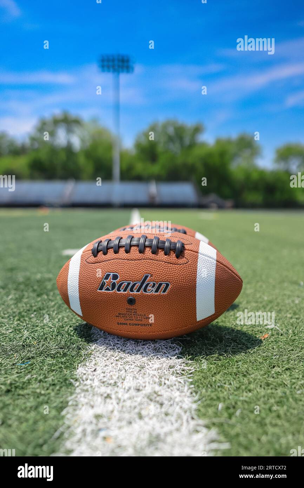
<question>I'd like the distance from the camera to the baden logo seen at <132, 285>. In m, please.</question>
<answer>0.586 meters.</answer>
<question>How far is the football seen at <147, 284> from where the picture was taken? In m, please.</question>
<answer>0.584 meters.</answer>
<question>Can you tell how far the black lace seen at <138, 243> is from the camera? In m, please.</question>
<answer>0.606 meters.</answer>
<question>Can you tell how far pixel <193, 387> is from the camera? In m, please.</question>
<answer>0.513 meters.</answer>
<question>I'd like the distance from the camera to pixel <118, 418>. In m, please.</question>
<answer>0.457 meters.</answer>
